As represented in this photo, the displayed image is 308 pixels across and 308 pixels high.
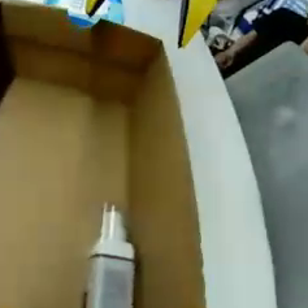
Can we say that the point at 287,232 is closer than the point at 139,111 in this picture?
No

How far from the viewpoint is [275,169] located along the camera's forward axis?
35.0 centimetres

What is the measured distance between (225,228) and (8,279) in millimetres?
206

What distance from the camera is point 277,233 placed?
0.305 m

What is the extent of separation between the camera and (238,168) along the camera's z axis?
337mm

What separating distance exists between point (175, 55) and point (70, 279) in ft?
1.322

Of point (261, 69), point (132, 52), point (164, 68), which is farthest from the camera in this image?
point (261, 69)

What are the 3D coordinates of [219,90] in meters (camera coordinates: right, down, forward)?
(0.112, -0.107, 0.448)

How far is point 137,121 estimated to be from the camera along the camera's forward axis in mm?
261

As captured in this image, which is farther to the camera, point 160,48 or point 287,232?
point 287,232

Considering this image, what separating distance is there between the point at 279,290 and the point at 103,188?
0.744ft

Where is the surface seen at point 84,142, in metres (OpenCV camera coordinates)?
(-0.061, -0.011, 0.242)

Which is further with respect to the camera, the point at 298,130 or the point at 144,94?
the point at 298,130

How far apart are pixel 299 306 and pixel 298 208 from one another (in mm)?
114

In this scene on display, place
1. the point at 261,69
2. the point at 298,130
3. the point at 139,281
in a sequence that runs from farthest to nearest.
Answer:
1. the point at 261,69
2. the point at 298,130
3. the point at 139,281

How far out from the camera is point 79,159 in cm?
22.8

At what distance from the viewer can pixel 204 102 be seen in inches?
15.63

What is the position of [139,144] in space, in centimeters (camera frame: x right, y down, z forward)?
(-1.2, -0.8, 23.8)

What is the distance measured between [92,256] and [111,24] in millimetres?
192

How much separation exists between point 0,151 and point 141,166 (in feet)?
0.376

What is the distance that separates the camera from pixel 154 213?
0.176m

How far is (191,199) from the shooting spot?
0.142 m

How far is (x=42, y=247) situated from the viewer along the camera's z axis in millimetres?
167
